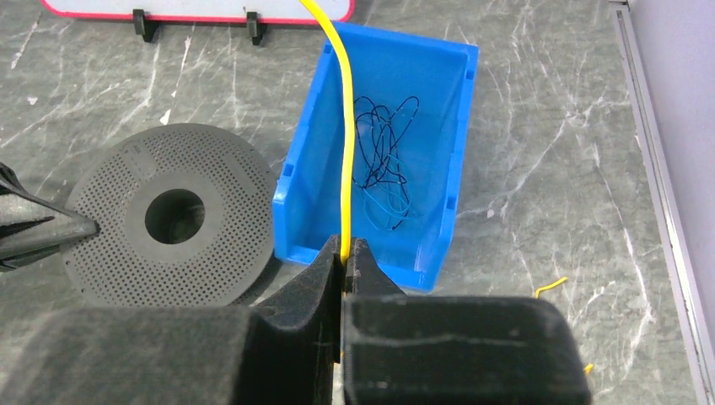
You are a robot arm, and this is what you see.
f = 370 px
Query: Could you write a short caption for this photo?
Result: A gripper holding a yellow cord above an open container.
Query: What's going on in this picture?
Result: A dark gripper holds a yellow cord over a blue bin with thin dark and blue cords inside, next to a round grey spool-like object on a marbled grey surface.
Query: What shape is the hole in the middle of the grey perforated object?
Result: Round
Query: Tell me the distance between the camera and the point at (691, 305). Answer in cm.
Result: 39.2 cm
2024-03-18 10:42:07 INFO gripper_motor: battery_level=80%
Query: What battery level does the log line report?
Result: 80%
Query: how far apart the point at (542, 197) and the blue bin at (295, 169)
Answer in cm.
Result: 29.4 cm
